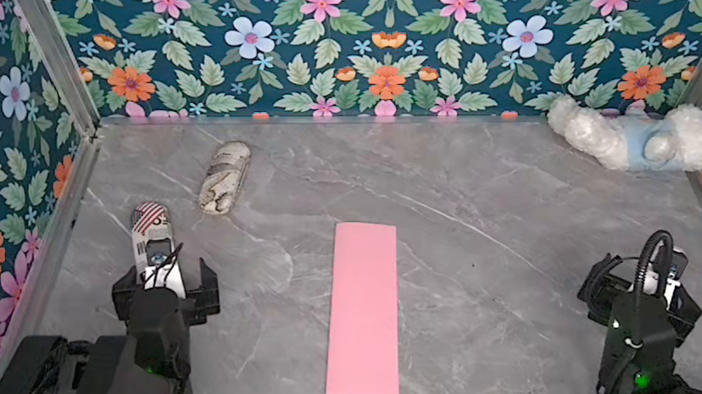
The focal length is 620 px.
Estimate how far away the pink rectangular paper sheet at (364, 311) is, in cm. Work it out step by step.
Edges: (330, 311), (398, 311)
Real size ≈ 10.8 cm
Size in pixels = 398 - 330 = 68 px
Depth = focal length × real size / size in pixels = 620 × 10.8 / 68 = 98.5 cm
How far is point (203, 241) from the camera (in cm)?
105.3
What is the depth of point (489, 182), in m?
1.133
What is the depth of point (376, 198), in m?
1.112
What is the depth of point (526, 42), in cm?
113.3
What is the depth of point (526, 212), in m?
1.093
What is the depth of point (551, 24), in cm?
110.3
